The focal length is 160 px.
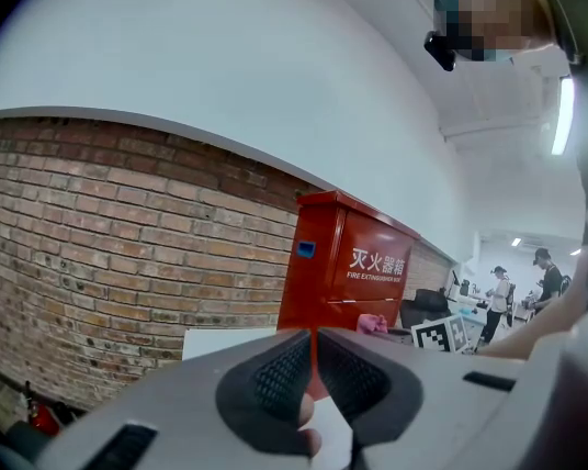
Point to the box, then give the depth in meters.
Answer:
(347, 278), 0.336 meters

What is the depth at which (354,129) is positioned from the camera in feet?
2.36

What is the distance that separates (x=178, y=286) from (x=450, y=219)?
8.662 ft

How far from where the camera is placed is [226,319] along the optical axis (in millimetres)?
626

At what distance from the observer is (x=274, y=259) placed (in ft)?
2.35

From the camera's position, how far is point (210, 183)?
584mm

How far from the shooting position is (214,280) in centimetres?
60.6

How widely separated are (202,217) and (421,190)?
4.872 ft

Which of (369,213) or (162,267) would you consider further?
(162,267)

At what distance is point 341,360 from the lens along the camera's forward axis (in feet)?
0.25

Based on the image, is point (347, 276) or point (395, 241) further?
point (395, 241)

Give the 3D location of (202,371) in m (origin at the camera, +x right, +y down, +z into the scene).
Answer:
(-0.041, 0.057, 0.054)

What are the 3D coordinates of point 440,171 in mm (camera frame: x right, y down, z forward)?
(1543, -718, 1344)

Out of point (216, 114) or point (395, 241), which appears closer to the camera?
point (395, 241)

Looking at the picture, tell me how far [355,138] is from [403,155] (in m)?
0.49

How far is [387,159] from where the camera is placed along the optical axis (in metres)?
0.86

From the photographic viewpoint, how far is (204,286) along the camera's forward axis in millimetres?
589

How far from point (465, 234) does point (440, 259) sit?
126.2cm
